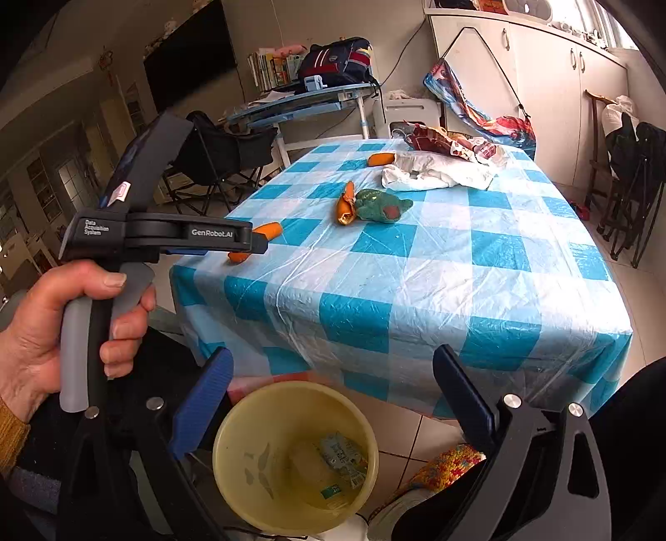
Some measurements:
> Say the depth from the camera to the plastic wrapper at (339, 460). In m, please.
The z-distance from the camera to the plastic wrapper at (339, 460) is 0.395 m.
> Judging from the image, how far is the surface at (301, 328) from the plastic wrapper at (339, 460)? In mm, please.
The 3D distance between the surface at (301, 328) and the plastic wrapper at (339, 460) comes to 348 mm.
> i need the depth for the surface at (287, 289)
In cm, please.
The surface at (287, 289) appears at a camera distance of 20.7 cm.
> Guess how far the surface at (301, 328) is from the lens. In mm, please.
The estimated depth of the surface at (301, 328) from the camera is 219 mm.
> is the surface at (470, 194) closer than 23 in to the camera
yes
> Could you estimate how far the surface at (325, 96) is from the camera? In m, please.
The surface at (325, 96) is at a depth of 0.953 m.
